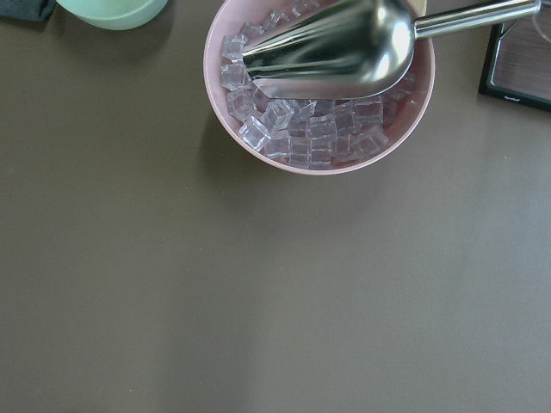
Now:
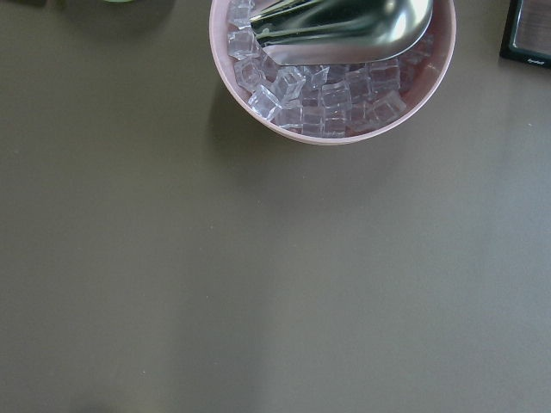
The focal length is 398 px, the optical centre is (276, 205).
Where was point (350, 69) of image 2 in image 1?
[336, 103]
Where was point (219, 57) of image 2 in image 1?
[211, 88]
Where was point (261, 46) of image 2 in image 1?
[252, 79]
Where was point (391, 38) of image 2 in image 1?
[375, 77]
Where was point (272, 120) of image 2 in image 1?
[261, 150]
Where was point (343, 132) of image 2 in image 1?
[329, 161]
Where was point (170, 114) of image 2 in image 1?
[163, 139]
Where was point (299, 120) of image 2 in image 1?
[287, 150]
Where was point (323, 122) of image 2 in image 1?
[309, 152]
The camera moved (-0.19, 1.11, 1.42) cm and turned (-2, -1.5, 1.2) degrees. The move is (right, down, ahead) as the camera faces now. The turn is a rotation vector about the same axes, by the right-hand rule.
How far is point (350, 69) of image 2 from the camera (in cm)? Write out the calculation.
Same point in image 1: (336, 103)
Lens distortion: small
Without the rotation = (336, 103) rotated by (2, 1.5, -1.2) degrees = (345, 86)
Parallax in y = 86 - 69 = 17 px
Pixels from centre = 86 - 205 = -119 px
Depth = (focal length * move down - pixels from centre * move ahead) / parallax = (398 * 1.11 - (-119) * 1.42) / 17 = (441.78 - (-168.98)) / 17 = 610.76 / 17 = 35.9 cm
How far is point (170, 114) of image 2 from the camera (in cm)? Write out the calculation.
Same point in image 1: (163, 139)
Lens distortion: small
Without the rotation = (163, 139) rotated by (2, 1.5, -1.2) degrees = (172, 127)
Parallax in y = 127 - 114 = 13 px
Pixels from centre = 127 - 205 = -78 px
Depth = (focal length * move down - pixels from centre * move ahead) / parallax = (398 * 1.11 - (-78) * 1.42) / 13 = (441.78 - (-110.76)) / 13 = 552.54 / 13 = 42.5 cm
